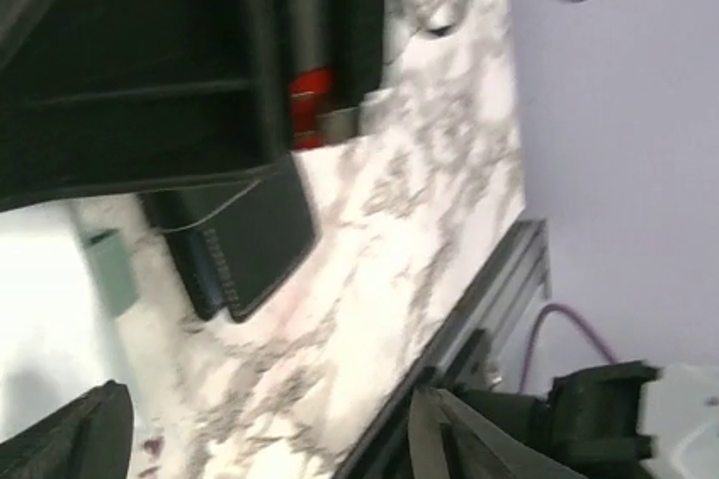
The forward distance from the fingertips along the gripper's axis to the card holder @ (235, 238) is 3.5in.
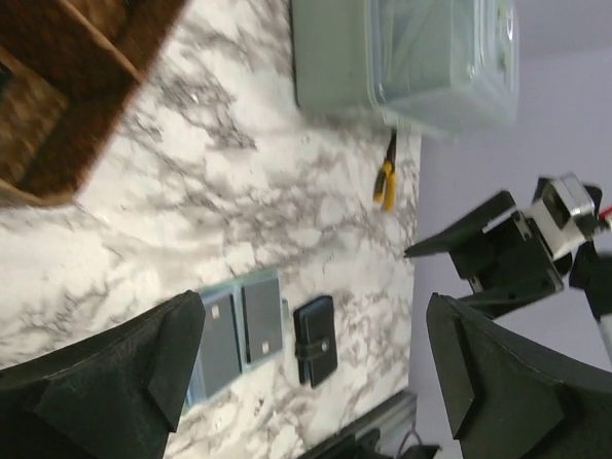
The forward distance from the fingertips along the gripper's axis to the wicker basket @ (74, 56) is 6.0in.
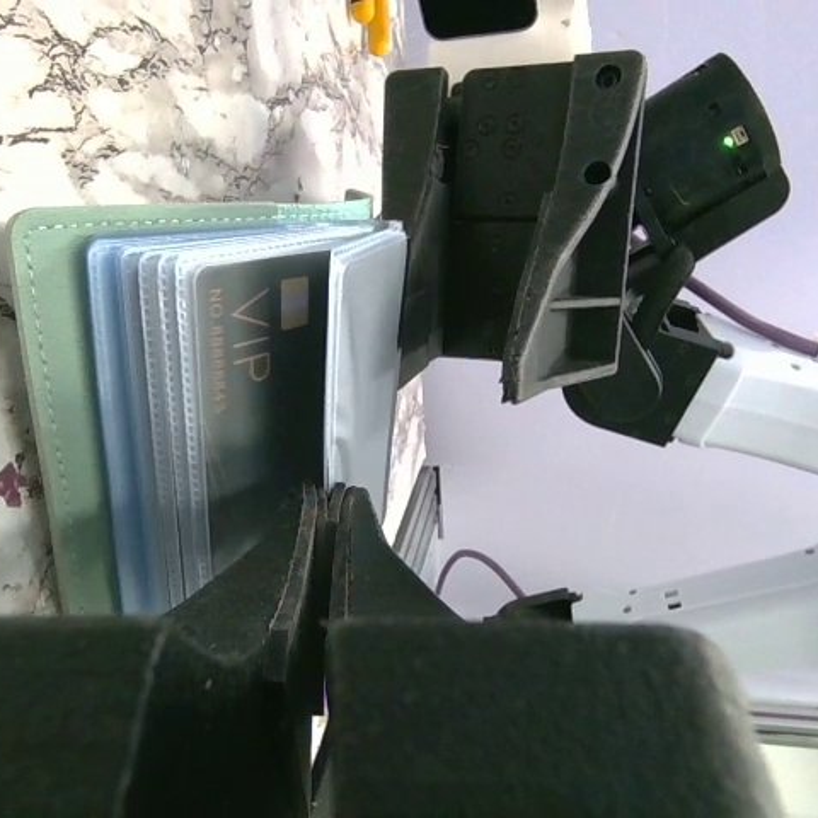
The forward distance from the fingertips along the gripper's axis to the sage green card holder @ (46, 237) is 0.7in.
